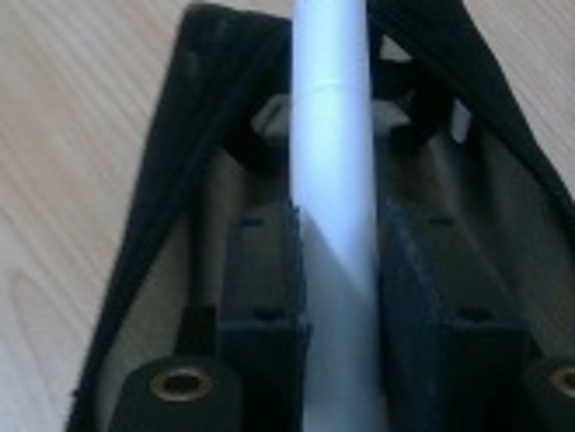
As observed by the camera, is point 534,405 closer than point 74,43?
Yes

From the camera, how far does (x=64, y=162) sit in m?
0.228

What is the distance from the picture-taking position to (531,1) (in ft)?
0.789

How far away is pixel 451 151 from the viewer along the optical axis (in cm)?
20.9

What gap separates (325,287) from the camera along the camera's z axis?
97mm

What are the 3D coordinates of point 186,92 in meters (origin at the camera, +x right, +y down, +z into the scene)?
(-0.021, -0.025, 0.156)

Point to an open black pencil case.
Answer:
[545,249]

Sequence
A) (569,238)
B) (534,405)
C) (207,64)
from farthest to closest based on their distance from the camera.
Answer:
(207,64)
(569,238)
(534,405)

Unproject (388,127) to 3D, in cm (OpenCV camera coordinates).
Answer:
(2.9, -2.5, 21.9)

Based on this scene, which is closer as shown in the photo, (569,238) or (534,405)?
(534,405)

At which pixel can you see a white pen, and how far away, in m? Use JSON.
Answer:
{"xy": [332, 217], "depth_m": 0.100}

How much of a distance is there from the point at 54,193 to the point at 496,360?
17.6cm

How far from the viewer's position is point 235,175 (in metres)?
0.213

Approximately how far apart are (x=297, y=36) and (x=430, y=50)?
0.099 feet

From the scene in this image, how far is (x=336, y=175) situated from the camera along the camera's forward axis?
0.105 meters

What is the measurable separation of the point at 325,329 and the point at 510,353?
27 millimetres

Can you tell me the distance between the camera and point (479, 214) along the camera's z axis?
0.203 m

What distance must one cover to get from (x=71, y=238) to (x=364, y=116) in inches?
4.93

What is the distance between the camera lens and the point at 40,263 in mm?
214
